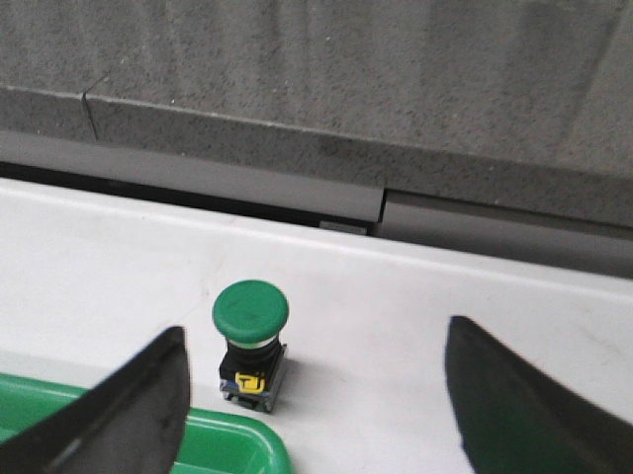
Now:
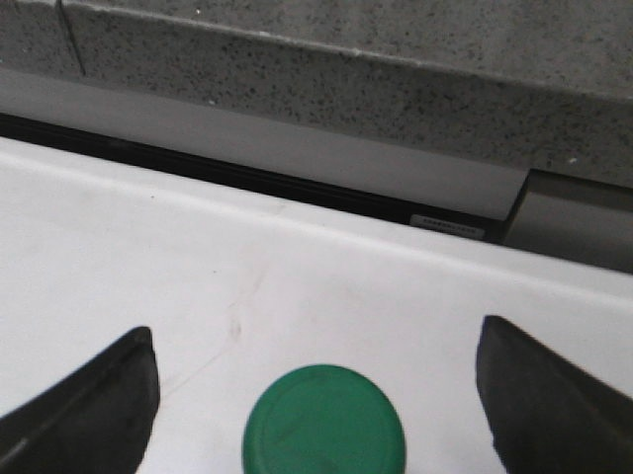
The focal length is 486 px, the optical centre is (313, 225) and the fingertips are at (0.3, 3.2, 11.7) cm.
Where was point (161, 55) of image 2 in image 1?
[150, 127]
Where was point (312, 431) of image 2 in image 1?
[244, 303]
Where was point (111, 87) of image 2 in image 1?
[115, 146]
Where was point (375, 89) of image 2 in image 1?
[282, 144]
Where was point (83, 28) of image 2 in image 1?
[98, 111]
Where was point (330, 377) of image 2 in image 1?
[253, 284]
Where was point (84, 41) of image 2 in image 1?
[99, 119]
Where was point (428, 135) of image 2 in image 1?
[317, 170]
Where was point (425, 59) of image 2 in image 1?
[309, 127]
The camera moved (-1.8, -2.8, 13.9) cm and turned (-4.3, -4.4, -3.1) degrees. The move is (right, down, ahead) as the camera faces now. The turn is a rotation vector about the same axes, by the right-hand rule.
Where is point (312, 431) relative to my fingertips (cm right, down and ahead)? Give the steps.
In image 1: (244, 303)
Lens distortion: small
Without the rotation = (244, 303) rotated by (4.3, 4.4, 3.1) degrees = (279, 263)
Parallax in y = 263 - 431 = -168 px
Pixels from centre = 263 - 225 = 38 px
Depth = (focal length × move down - pixels from centre × move ahead) / parallax = (486 × (-2.8) - 38 × 13.9) / (-168) = (-1360.8 - 528.2) / (-168) = -1889 / (-168) = 11.2 cm
Right of the camera = (x - centre x) × depth / focal length = (312 - 313) × 11.2 / 486 = 0.0 cm
Down from the camera = (y - centre y) × depth / focal length = (431 - 225) × 11.2 / 486 = 4.7 cm
From the fingertips = (right, down, depth) - fingertips = (0.0, 4.7, 11.2) - (0.3, 3.2, 11.7) = (-0.3, 1.5, -0.5) cm
Between the fingers? maybe
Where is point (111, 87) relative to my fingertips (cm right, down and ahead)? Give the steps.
In image 1: (115, 146)
Lens distortion: small
Without the rotation = (115, 146) rotated by (4.3, 4.4, 3.1) degrees = (160, 101)
Parallax in x = 160 - 111 = 49 px
Pixels from centre = 160 - 313 = -153 px
Depth = (focal length × move right - pixels from centre × move ahead) / parallax = (486 × (-1.8) - (-153) × 13.9) / 49 = (-874.8 - (-2126.7)) / 49 = 1251.9 / 49 = 25.5 cm
Right of the camera = (x - centre x) × depth / focal length = (111 - 313) × 25.5 / 486 = -10.6 cm
Down from the camera = (y - centre y) × depth / focal length = (87 - 225) × 25.5 / 486 = -7.2 cm
From the fingertips = (right, down, depth) - fingertips = (-10.6, -7.2, 25.5) - (0.3, 3.2, 11.7) = (-10.9, -10.4, 13.8) cm
Between the fingers? no
